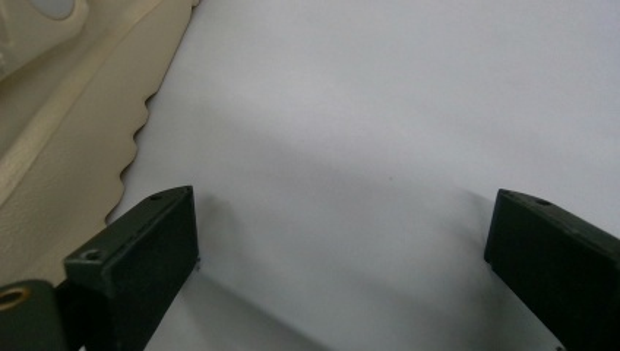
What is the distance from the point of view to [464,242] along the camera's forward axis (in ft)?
0.33

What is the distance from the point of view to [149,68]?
0.12 meters

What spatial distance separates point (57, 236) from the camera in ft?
0.29

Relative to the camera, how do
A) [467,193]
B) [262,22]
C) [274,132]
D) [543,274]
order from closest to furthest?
[543,274], [467,193], [274,132], [262,22]

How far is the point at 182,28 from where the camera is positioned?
5.55 inches

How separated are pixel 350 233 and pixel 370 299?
22 millimetres

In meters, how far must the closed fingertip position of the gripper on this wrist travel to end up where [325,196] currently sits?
0.004

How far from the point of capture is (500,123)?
121 mm

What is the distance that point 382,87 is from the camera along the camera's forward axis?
131 mm

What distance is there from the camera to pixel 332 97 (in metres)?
0.13

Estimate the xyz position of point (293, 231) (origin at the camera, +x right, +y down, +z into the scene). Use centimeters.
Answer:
(-0.6, 2.0, 11.1)

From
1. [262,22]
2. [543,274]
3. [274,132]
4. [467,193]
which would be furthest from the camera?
[262,22]

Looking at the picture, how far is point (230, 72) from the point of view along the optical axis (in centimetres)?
13.7

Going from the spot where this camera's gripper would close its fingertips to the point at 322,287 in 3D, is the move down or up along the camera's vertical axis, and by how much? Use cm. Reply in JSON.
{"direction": "down", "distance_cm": 3.0}

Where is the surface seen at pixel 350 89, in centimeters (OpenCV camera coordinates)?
(1.7, -3.5, 13.1)

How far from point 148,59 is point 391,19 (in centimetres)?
10.6

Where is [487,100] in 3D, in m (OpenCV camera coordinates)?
(0.071, -0.030, 0.126)

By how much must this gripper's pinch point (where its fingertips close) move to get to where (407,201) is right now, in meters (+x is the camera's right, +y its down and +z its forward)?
(0.026, 0.003, 0.000)

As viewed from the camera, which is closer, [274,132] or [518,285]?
[518,285]

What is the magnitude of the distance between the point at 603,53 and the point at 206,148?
0.17m

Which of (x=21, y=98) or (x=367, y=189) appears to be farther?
(x=367, y=189)

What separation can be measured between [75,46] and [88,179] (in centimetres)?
3.8

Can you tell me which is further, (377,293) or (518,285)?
(377,293)

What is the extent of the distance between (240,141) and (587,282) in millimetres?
108

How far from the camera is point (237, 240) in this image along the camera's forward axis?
103 millimetres

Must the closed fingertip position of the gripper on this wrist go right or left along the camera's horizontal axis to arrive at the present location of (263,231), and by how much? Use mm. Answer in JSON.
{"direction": "left", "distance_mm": 25}

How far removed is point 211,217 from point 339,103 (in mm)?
67
